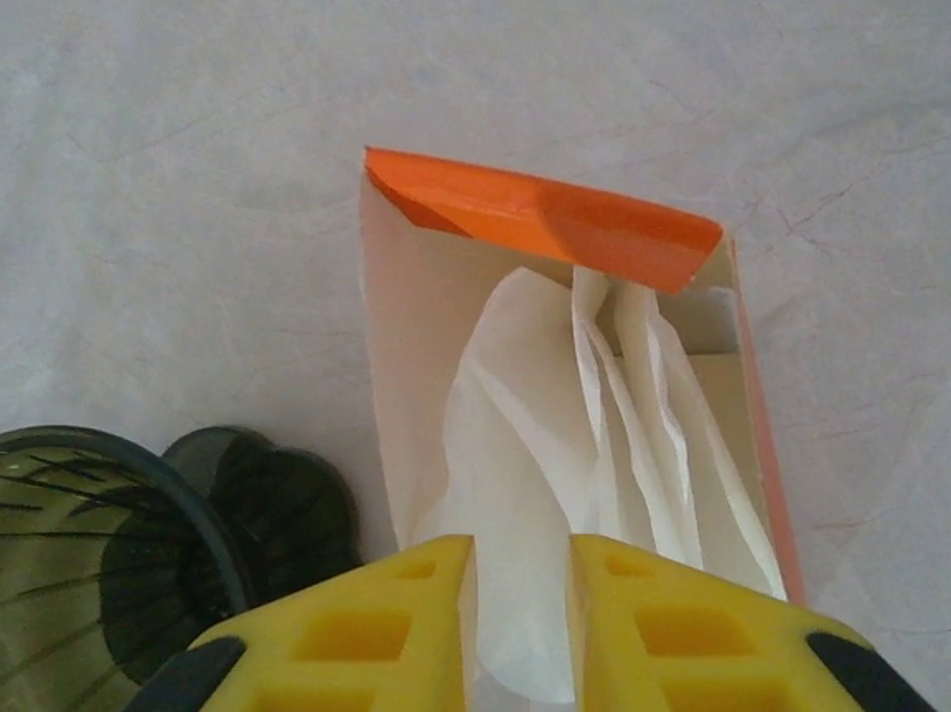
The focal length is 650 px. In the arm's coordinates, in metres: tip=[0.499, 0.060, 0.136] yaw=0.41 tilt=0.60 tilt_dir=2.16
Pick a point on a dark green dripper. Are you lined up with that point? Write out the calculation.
Dark green dripper: pixel (88, 554)
Spot straight below the gripper: (562, 480)
Offset right in the image: about -0.137 m
Offset up in the image: about -0.018 m
Image right, in the arm's axes = (cos(yaw), sin(yaw)) = (cos(0.41), sin(0.41)) = (0.917, 0.399)
Image up, in the arm's axes = (-sin(yaw), cos(yaw)) = (-0.399, 0.917)
Move = offset right * image right + offset up * image up = -0.137 * (0.917, 0.399) + (-0.018) * (-0.399, 0.917) = (-0.118, -0.071) m
New position = tip + move = (0.499, 0.060) + (-0.118, -0.071) = (0.381, -0.011) m
Distance to move = sqrt((-0.118)^2 + (-0.071)^2) = 0.138 m
Lined up (within 0.02 m)? 0.138 >= 0.02, so no
